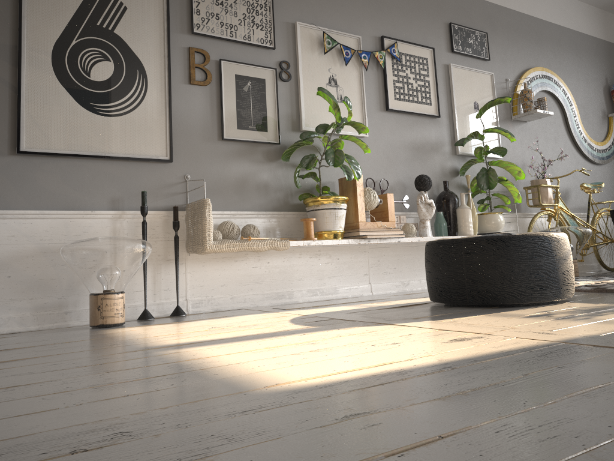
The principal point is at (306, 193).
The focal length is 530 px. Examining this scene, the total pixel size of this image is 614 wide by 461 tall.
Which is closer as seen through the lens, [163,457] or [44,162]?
[163,457]

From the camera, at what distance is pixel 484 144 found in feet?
15.4

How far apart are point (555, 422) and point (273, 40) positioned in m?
3.21

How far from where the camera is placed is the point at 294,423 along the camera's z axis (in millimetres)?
879

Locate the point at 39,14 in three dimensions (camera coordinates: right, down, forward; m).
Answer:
(-1.43, -0.96, 2.84)

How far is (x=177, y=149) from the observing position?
10.4ft

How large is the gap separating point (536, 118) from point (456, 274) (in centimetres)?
304

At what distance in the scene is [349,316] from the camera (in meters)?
2.44

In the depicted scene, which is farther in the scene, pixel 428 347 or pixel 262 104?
pixel 262 104

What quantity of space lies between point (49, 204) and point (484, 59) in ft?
12.6

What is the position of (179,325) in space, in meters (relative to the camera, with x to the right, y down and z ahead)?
(-0.61, 0.62, 2.53)

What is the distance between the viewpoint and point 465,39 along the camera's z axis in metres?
4.76

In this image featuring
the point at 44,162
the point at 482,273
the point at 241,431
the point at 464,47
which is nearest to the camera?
the point at 241,431

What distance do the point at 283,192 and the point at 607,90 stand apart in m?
4.53

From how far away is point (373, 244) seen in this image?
149 inches

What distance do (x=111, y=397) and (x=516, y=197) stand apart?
3.84 m

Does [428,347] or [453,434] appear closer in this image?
[453,434]

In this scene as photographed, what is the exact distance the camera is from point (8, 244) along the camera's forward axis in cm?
264

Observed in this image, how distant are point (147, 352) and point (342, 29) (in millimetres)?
3000

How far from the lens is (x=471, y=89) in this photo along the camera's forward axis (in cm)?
471

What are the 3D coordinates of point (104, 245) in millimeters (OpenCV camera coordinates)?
(-936, 235, 2446)

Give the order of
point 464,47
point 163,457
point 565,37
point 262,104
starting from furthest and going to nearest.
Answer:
point 565,37 → point 464,47 → point 262,104 → point 163,457

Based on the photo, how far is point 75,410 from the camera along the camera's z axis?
1045 mm
